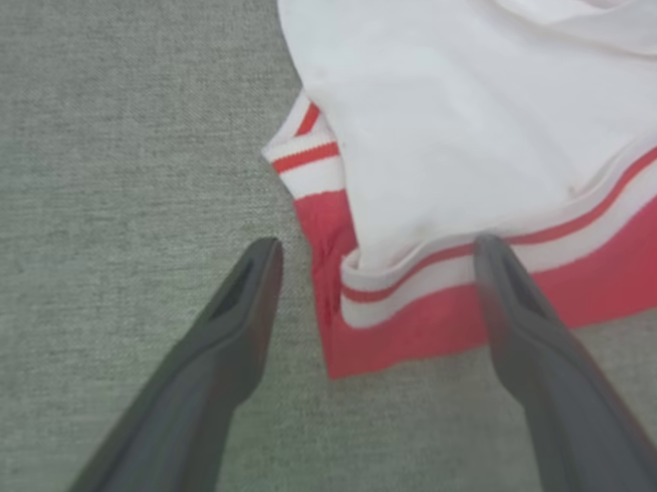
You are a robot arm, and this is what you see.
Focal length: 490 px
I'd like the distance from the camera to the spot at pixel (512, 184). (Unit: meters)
0.119 meters

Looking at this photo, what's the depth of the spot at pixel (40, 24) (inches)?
6.1 inches

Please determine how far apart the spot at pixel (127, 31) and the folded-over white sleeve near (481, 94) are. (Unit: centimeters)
10.9 centimeters

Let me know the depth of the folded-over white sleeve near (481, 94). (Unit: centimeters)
13.1 centimeters

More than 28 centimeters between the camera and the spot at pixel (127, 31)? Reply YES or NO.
NO

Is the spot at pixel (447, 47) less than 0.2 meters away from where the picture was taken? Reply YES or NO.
YES

